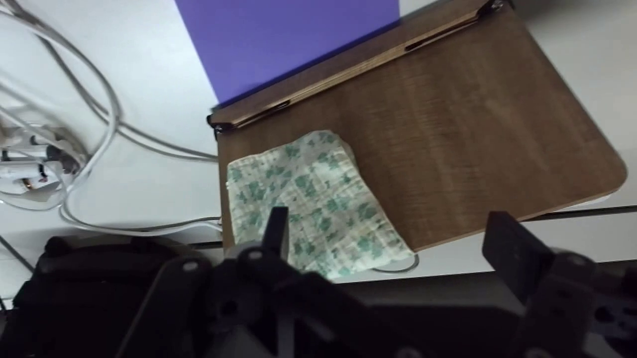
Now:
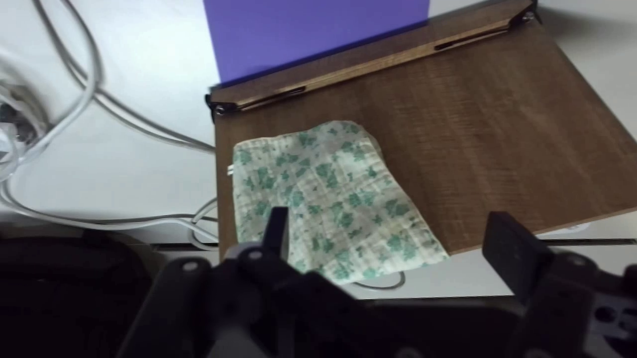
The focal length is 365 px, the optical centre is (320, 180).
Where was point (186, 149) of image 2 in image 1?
[200, 163]
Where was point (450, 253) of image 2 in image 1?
[414, 250]
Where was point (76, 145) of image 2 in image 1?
[112, 170]
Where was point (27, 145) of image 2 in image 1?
[73, 175]
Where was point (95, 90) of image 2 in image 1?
[117, 124]
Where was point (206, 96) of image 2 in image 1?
[207, 118]
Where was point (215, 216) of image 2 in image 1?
hidden
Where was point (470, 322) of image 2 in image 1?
on the gripper
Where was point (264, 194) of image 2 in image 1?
[256, 205]
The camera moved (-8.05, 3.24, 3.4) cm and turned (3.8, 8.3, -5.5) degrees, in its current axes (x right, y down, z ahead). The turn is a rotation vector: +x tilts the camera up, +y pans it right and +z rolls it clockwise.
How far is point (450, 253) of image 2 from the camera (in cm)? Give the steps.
Match in image 1: (414, 250)
Lens distortion: small
With the camera's turn undone = (414, 250) rotated by (-3.8, -8.3, 5.5) degrees = (352, 280)
Shift in x = 352 - 450 = -98 px
Pixels from centre = 352 - 320 = 32 px
Depth = (focal length * move right - pixels from centre * move ahead) / shift = (365 * (-8.05) - 32 * 3.4) / (-98) = (-2938.25 - 108.8) / (-98) = -3047.05 / (-98) = 31.1 cm
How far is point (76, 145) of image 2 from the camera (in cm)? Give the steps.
Match in image 1: (112, 170)
Lens distortion: small
With the camera's turn undone = (112, 170) rotated by (-3.8, -8.3, 5.5) degrees = (37, 170)
Shift in x = 37 - 76 = -39 px
Pixels from centre = 37 - 320 = -283 px
Depth = (focal length * move right - pixels from centre * move ahead) / shift = (365 * (-8.05) - (-283) * 3.4) / (-39) = (-2938.25 - (-962.2)) / (-39) = -1976.05 / (-39) = 50.7 cm
